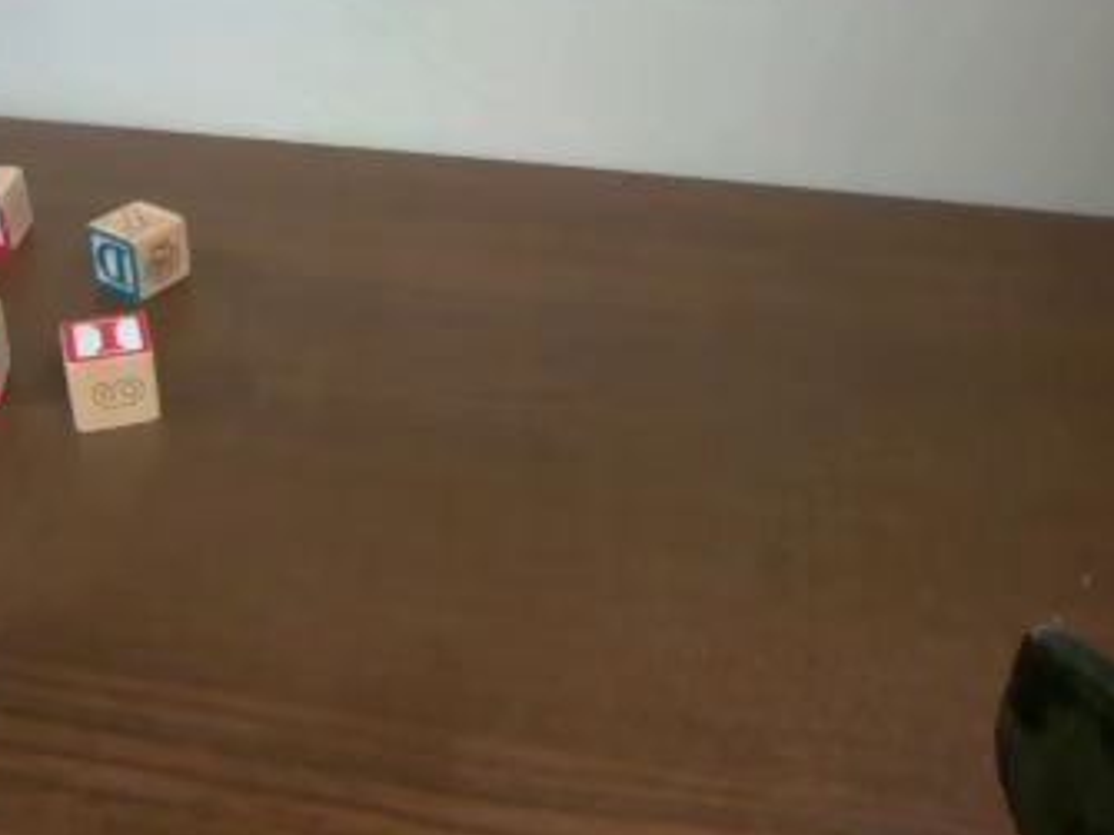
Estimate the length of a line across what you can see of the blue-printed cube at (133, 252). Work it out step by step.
Real size ≈ 4.2 cm
Opposite edges: (88, 252), (187, 252)
Apparent size = 187 - 88 = 99 px
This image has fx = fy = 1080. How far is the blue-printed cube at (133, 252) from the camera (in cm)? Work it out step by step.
Depth = focal length · real size / apparent size = 1080 · 4.2 / 99 = 45.8 cm
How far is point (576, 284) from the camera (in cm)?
51.5
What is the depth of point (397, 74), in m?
0.627
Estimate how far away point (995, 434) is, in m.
0.428
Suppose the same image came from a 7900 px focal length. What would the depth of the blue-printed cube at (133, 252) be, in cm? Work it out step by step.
Depth = focal length · real size / apparent size = 7900 · 4.2 / 99 = 335.2 cm
